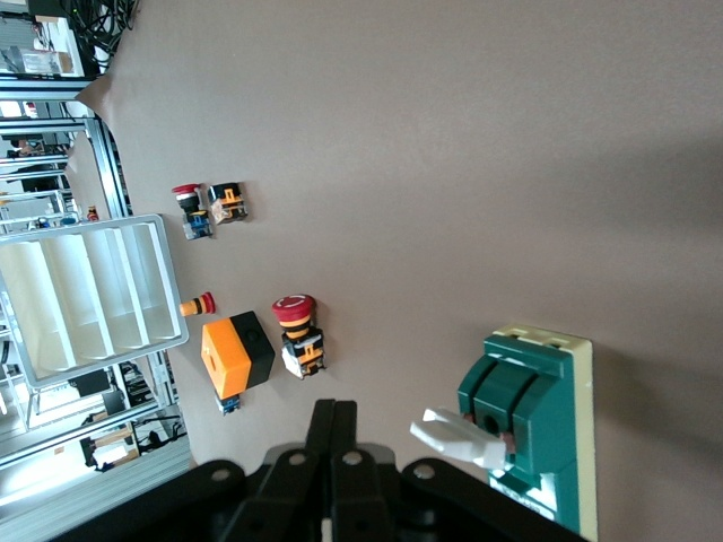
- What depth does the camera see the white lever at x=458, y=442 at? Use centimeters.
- roughly 17.6 centimeters
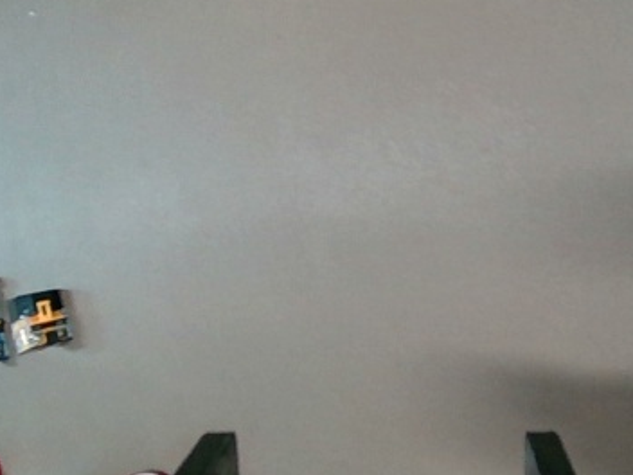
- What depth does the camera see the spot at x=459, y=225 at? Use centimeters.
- roughly 25.3 centimeters
